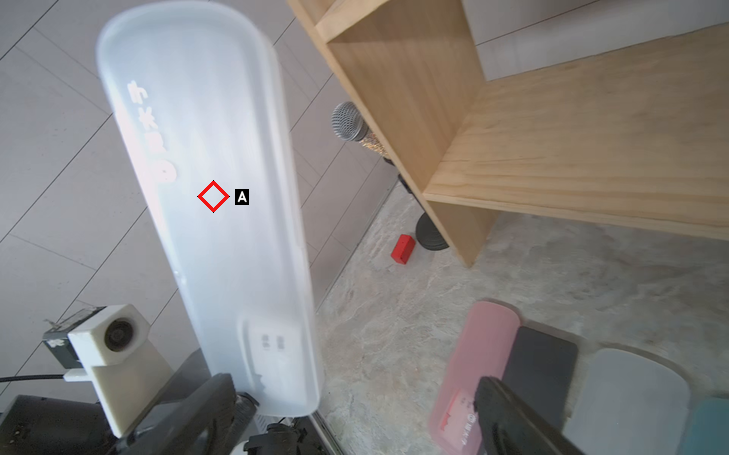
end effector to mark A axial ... 2.0 in
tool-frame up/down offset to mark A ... 2.0 in up
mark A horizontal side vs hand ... left
